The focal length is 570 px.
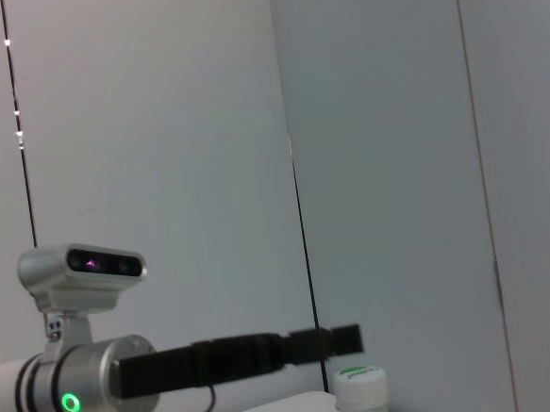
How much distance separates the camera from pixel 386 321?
29.95 inches

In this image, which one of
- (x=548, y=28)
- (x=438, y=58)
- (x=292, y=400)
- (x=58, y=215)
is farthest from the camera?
(x=292, y=400)

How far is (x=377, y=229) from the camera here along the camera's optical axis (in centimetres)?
75.1

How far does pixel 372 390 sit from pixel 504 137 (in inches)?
12.92

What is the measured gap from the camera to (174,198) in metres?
0.837

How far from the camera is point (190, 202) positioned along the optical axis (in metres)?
0.847

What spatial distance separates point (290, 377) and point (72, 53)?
58.1 cm

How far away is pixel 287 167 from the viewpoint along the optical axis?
925 millimetres

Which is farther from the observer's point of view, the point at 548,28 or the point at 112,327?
the point at 112,327

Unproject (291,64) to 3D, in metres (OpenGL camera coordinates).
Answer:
(0.025, 0.223, -0.903)

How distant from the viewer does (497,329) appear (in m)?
0.589

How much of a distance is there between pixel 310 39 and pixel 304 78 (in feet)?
0.196

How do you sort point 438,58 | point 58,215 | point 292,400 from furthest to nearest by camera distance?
point 292,400
point 58,215
point 438,58

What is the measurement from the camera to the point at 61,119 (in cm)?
77.4

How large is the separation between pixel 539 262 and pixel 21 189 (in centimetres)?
61.6

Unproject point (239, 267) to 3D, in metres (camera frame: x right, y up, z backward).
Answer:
(-0.055, -0.095, -0.878)

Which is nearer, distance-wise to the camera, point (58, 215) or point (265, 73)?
point (58, 215)

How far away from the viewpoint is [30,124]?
757mm

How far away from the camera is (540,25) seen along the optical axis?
1.660ft

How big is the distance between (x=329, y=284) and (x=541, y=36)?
483 mm

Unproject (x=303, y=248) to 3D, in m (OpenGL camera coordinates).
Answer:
(0.046, -0.069, -0.930)

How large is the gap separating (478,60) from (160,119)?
0.453 meters

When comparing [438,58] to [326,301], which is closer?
[438,58]
